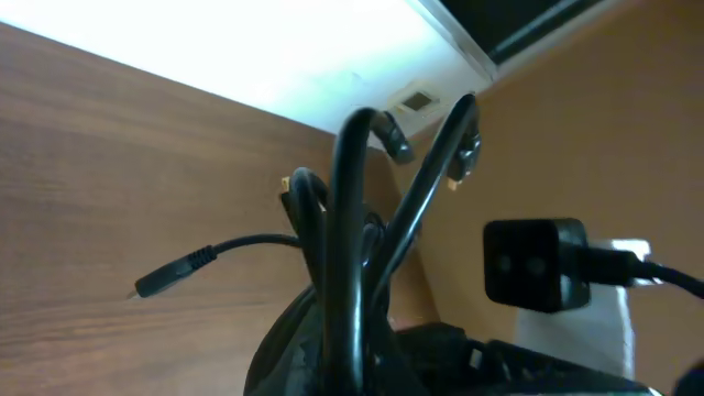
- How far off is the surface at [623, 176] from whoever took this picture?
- 30.4 inches.
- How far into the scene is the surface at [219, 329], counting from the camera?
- 20.1 inches.
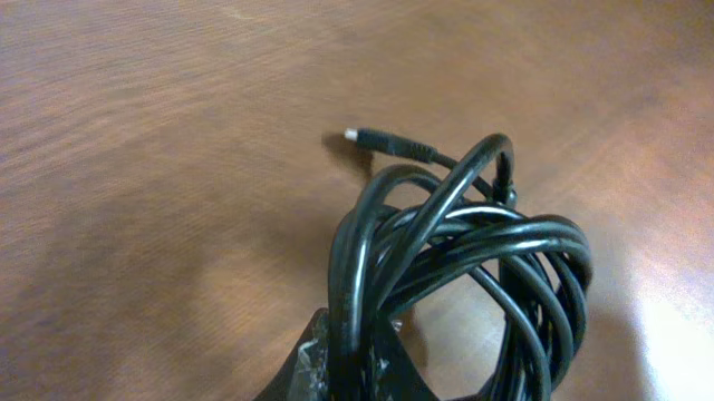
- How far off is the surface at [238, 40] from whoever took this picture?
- 9.1 inches.
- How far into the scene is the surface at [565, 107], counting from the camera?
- 11.2 inches.
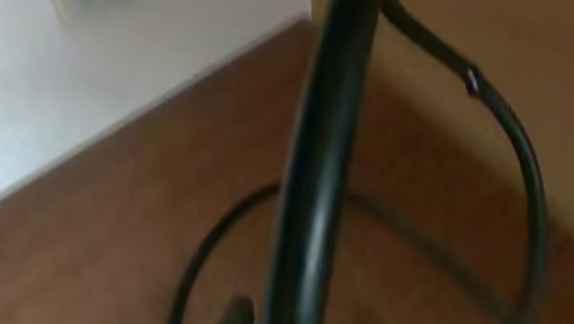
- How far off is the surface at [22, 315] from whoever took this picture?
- 17.7 inches.
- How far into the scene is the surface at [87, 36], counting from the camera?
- 17.6 inches.
